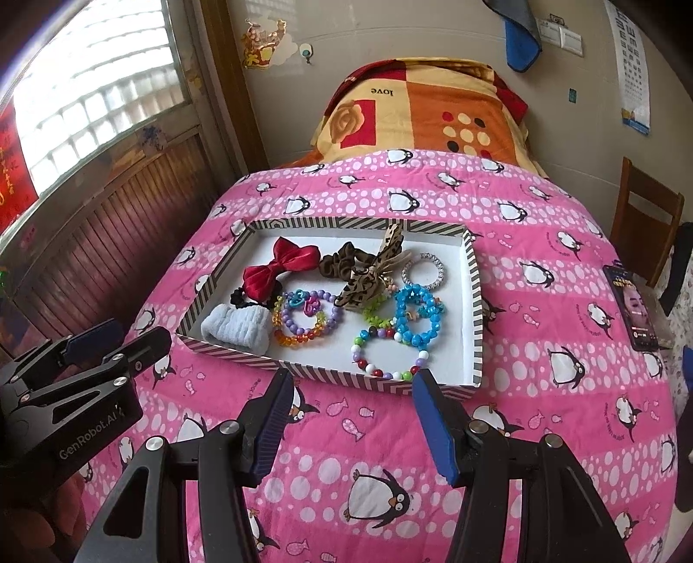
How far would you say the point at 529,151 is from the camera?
519 millimetres

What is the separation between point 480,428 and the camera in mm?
69

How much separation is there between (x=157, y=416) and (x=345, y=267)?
0.29 metres

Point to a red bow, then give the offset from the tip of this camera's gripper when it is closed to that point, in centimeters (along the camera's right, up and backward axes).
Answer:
(277, 266), offset (-9.2, 8.9, -20.3)

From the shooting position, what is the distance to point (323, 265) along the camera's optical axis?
32.5 centimetres

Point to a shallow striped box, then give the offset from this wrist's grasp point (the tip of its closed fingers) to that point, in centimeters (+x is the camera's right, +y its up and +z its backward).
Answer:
(474, 303), offset (12.9, 4.1, -12.7)

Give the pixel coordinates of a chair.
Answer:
(650, 216)

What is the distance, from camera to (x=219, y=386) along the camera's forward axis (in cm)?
26.1

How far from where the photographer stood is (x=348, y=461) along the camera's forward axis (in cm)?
20.1

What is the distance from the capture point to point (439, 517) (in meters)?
0.16

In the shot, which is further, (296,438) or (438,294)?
(438,294)

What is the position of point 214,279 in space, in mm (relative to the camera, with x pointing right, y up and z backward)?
(-184, 37, -332)

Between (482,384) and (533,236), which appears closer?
(482,384)

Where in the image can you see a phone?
(635,307)

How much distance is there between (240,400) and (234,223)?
0.34 m

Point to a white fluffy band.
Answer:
(236, 327)

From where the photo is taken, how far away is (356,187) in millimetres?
458

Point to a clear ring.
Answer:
(425, 270)

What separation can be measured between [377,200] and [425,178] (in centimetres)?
10.7

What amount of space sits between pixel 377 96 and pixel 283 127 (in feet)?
1.19

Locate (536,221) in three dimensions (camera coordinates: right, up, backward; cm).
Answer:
(31.4, 14.3, -35.0)

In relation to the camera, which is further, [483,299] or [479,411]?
[483,299]

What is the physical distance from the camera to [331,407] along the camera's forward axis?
0.23m
